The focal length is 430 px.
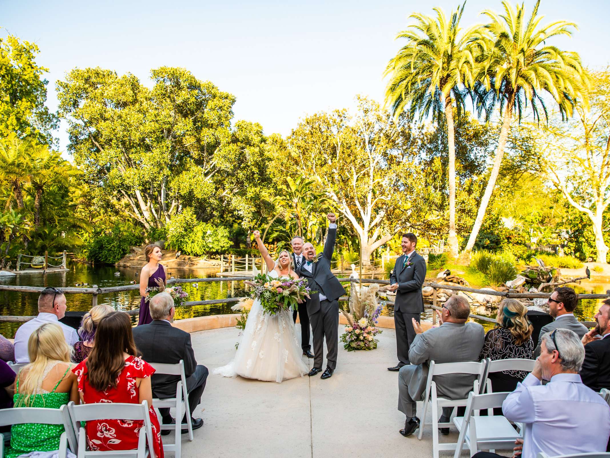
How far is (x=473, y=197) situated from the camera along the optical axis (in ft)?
99.0

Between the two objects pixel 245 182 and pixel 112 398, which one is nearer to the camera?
pixel 112 398

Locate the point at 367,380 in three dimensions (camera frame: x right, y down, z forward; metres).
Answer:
(0.79, 1.90, 5.43)

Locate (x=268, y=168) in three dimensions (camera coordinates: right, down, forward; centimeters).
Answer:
(-260, -435, 3133)

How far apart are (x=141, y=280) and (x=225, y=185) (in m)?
26.7

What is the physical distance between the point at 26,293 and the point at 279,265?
18400mm

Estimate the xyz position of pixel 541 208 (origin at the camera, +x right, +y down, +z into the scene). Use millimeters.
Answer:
(16170, -1417, 29171)

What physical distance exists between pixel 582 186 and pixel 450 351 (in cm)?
3080

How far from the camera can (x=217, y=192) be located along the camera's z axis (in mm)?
32370

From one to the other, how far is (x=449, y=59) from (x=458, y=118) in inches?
192

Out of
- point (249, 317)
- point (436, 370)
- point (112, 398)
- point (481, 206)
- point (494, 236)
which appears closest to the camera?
point (112, 398)

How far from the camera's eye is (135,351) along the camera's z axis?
2.83 metres

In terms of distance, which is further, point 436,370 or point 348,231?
point 348,231

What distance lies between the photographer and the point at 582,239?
28979 mm

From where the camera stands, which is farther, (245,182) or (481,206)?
(245,182)

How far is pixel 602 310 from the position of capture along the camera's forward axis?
10.8 ft

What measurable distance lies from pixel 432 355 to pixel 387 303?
215 inches

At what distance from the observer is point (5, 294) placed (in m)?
19.3

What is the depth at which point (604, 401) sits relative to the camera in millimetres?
2281

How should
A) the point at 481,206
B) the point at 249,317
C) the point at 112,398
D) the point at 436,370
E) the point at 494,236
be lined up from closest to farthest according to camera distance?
the point at 112,398 < the point at 436,370 < the point at 249,317 < the point at 481,206 < the point at 494,236

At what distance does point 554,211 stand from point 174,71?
91.9 ft

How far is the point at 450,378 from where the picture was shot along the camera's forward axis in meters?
3.51

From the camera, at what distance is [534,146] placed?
2859cm
